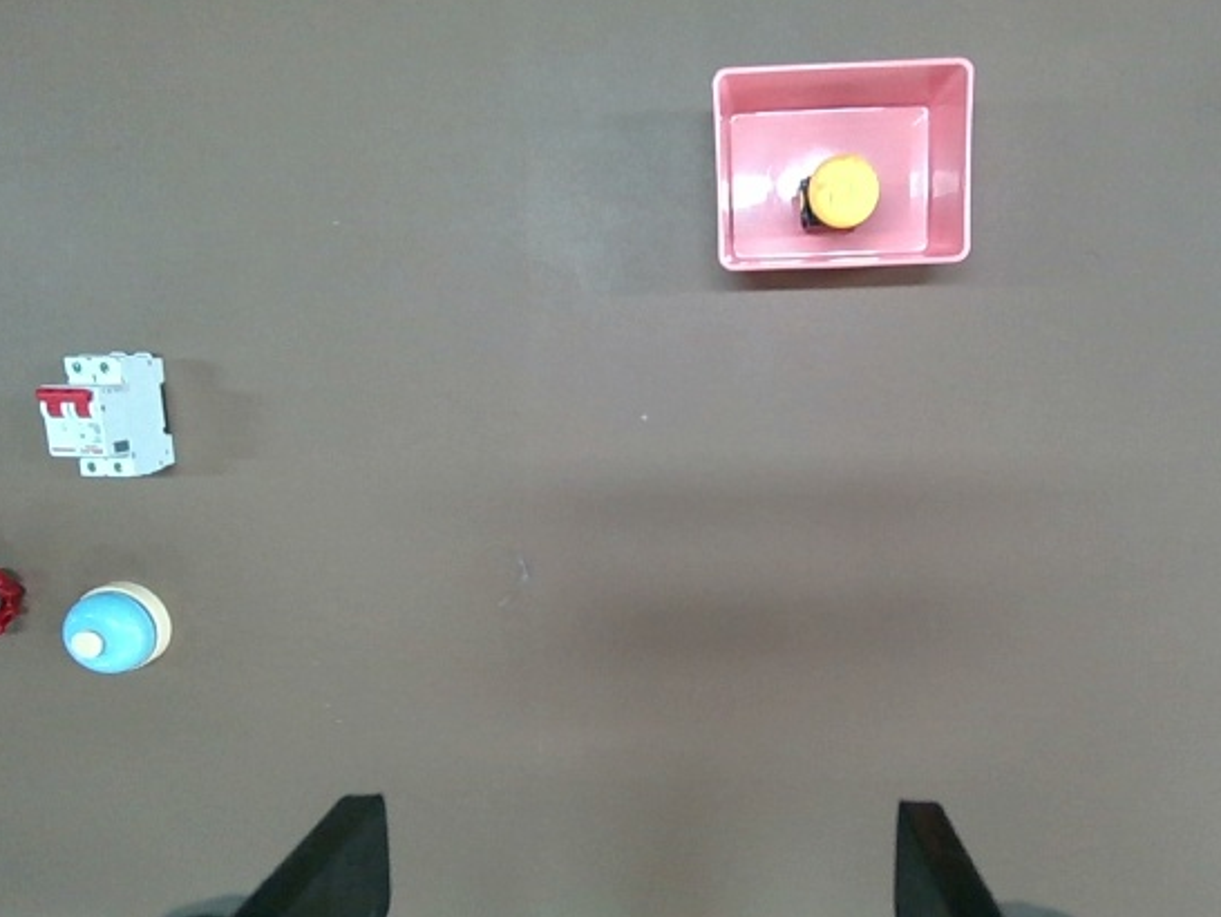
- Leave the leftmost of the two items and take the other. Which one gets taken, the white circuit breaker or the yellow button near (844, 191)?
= the yellow button
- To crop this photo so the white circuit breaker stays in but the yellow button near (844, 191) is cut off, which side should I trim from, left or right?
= right
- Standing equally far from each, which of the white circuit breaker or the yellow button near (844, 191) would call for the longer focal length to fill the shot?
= the yellow button
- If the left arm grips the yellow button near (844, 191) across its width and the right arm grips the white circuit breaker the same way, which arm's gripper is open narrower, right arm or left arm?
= left arm
